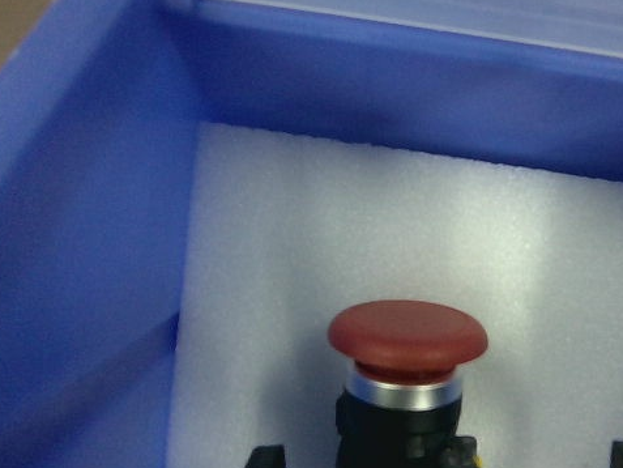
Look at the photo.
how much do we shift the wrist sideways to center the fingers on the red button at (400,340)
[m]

From here, 0.012 m left.

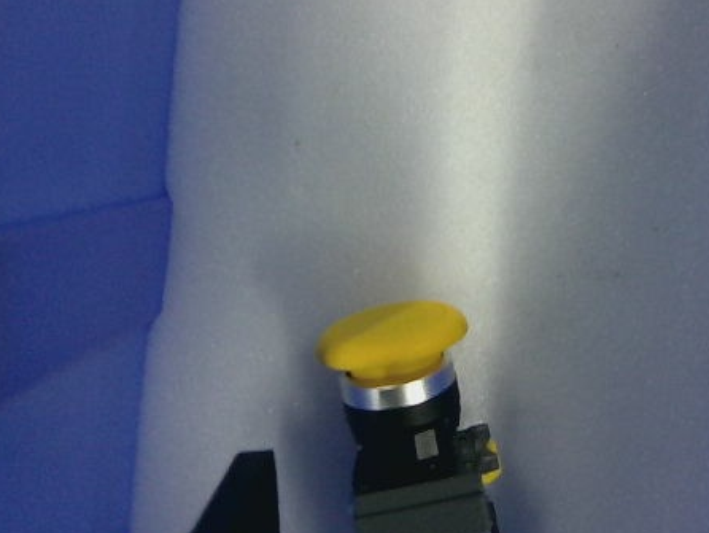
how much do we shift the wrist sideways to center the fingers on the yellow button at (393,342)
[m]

From here, 0.024 m left.

